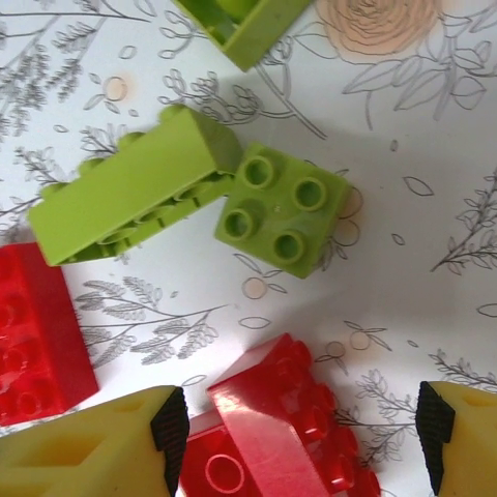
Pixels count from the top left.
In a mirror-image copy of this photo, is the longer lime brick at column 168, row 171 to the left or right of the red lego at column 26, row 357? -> left
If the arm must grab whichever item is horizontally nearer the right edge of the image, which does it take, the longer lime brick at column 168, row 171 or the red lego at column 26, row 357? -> the longer lime brick
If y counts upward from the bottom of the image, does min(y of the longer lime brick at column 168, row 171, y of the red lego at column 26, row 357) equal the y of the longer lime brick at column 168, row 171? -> no
